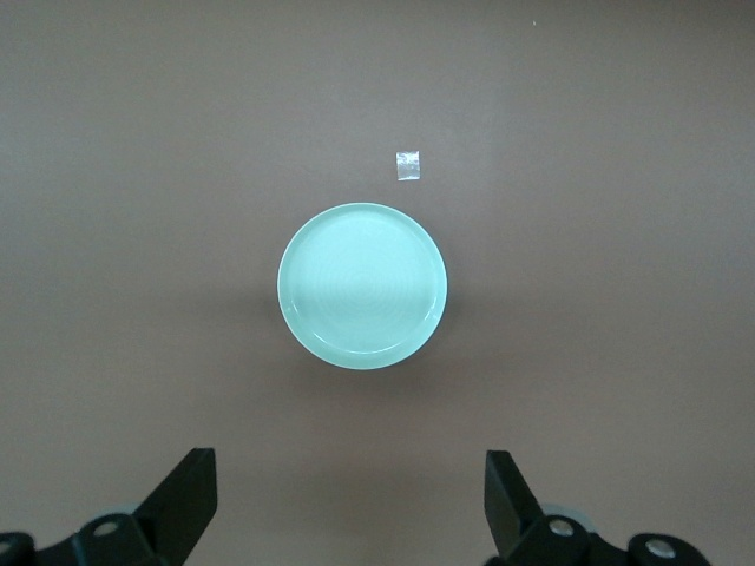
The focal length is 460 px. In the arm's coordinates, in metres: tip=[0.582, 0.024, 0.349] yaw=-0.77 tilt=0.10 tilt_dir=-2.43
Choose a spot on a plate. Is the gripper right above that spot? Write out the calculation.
Plate: at (362, 283)
Spot straight below the gripper: (374, 285)
Offset right in the image ≈ -0.013 m
Offset up in the image ≈ 0.002 m
Image right, in the arm's axes = (cos(yaw), sin(yaw)) = (cos(-0.77), sin(-0.77)) = (0.718, -0.696)
Image up, in the arm's axes = (-sin(yaw), cos(yaw)) = (0.696, 0.718)
Move = offset right × image right + offset up × image up = -0.013 × (0.718, -0.696) + 0.002 × (0.696, 0.718) = (-0.008, 0.010) m
Goal = tip + move = (0.582, 0.024) + (-0.008, 0.010) = (0.574, 0.034) m
Distance to move = √((-0.008)² + 0.010²) = 0.013 m
Lined up (within 0.02 m)? 0.013 < 0.02, so yes
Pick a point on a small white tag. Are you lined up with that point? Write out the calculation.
Small white tag: at (407, 159)
Spot straight below the gripper: (374, 285)
Offset right in the image ≈ 0.038 m
Offset up in the image ≈ 0.136 m
Image right, in the arm's axes = (cos(yaw), sin(yaw)) = (cos(-0.77), sin(-0.77)) = (0.718, -0.696)
Image up, in the arm's axes = (-sin(yaw), cos(yaw)) = (0.696, 0.718)
Move = offset right × image right + offset up × image up = 0.038 × (0.718, -0.696) + 0.136 × (0.696, 0.718) = (0.122, 0.071) m
Goal = tip + move = (0.582, 0.024) + (0.122, 0.071) = (0.704, 0.095) m
Distance to move = √(0.122² + 0.071²) = 0.141 m
Lined up (within 0.02 m)? 0.141 ≥ 0.02, so no
